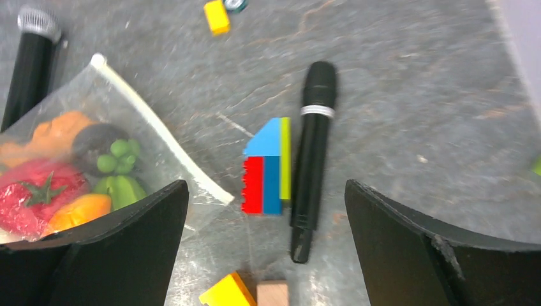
the food at pixel (88, 207) approach depth from fingertips: 1.7 inches
the black microphone at pixel (320, 94) left-right relation to gripper: Right
fingertip-to-food at pixel (88, 207) lateral offset: Left: 6.7 inches
the black microphone at pixel (320, 94) approach-axis distance ahead of gripper: 6.9 inches
